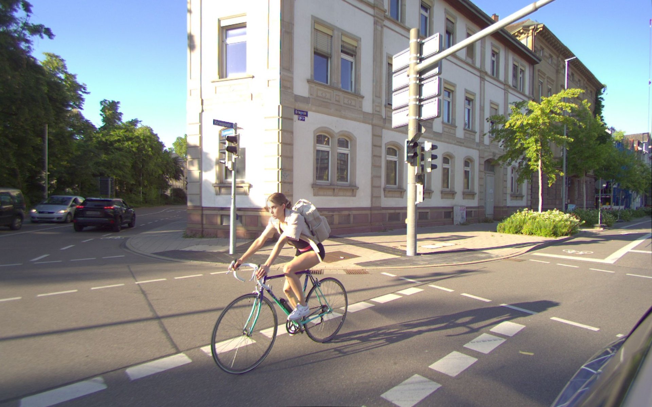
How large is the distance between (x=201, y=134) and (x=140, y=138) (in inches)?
1724

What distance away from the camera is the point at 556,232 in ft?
48.2

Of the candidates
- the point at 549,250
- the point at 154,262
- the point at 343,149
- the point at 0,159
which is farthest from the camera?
the point at 0,159

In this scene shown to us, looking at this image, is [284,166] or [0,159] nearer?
[284,166]

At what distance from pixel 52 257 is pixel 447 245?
11310mm

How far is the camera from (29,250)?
31.7 ft

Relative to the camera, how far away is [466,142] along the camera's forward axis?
64.7 feet

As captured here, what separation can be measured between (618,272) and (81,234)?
17.8 metres

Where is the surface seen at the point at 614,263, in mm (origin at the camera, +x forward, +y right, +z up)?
(8433, 7330, -1542)

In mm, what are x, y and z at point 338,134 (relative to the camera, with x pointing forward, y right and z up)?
(13095, 666, 2457)

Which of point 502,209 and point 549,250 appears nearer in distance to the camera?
point 549,250

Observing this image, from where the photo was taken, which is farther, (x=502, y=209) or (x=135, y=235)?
(x=502, y=209)

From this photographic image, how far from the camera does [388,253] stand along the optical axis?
9429 millimetres

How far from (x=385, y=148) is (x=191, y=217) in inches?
341

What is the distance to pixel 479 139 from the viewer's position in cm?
2085

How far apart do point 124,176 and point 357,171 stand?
41.3 m

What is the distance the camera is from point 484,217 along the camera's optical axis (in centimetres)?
2118

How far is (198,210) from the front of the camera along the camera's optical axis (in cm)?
1243

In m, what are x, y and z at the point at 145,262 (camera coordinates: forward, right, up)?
(8.22, -4.29, -1.47)

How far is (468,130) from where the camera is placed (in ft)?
65.4

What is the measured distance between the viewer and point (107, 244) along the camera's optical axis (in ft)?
37.3

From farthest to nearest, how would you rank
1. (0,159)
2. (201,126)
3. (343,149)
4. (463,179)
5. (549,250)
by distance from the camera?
(0,159) → (463,179) → (343,149) → (201,126) → (549,250)

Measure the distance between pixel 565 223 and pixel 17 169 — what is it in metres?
42.4
